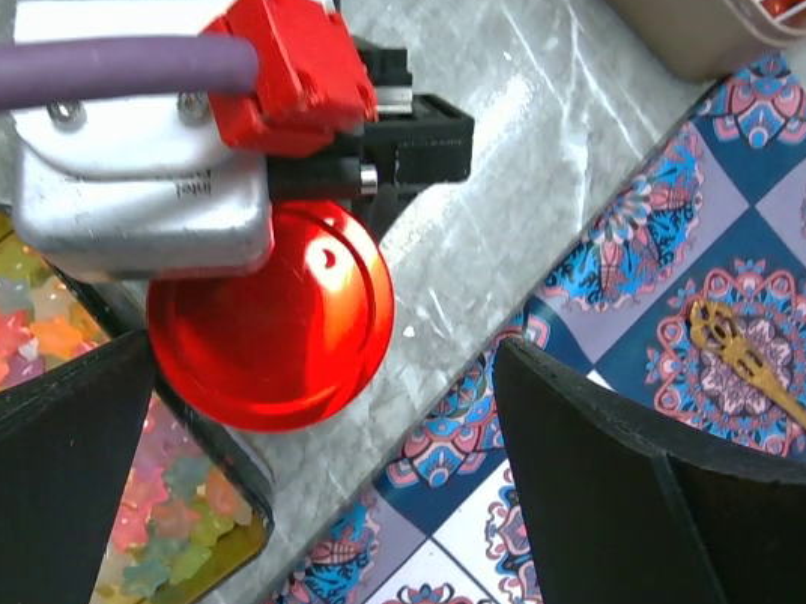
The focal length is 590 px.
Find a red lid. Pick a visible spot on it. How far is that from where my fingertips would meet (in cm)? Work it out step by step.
Where the fingertips would meet: at (319, 349), depth ≈ 14.9 cm
Red lid: at (271, 349), depth ≈ 14.3 cm
Forward = object depth - fingertip depth = 14.3 - 14.9 = -0.6 cm
Right of the fingertips ≈ -1.1 cm
Down from the fingertips ≈ -0.1 cm
Distance = √(forward² + right² + down²) = √((-0.6)² + (-1.1)² + (-0.1)²) = 1.3 cm
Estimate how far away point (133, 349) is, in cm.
13.7
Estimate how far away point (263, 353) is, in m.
0.14
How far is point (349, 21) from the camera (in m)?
0.28
